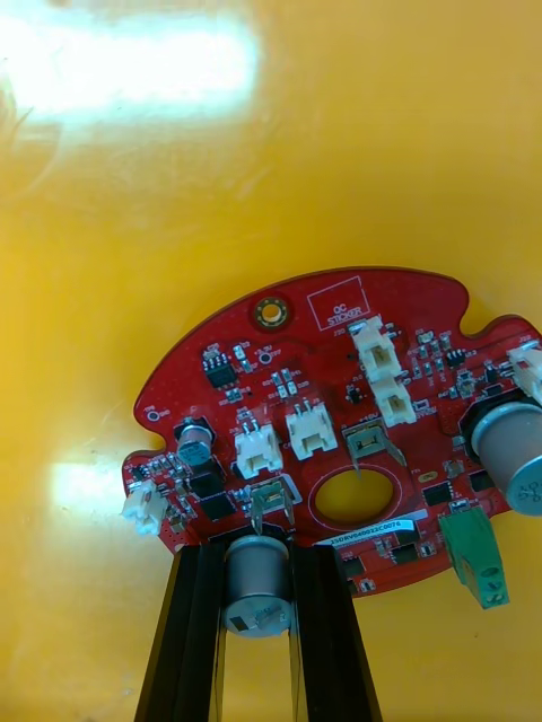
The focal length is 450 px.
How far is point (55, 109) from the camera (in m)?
0.079
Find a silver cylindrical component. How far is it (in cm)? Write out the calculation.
Position in the image: (258, 580)
Edges: (225, 589), (291, 584)
Size in the image = √((291 - 225)² + (589 - 584)²) = 66 px
Physical size ≈ 1.4 cm
Depth = focal length · physical size / size in the image = 450 · 1.4 / 66 = 9.5 cm
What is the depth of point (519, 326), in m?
0.082
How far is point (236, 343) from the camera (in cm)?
8.3
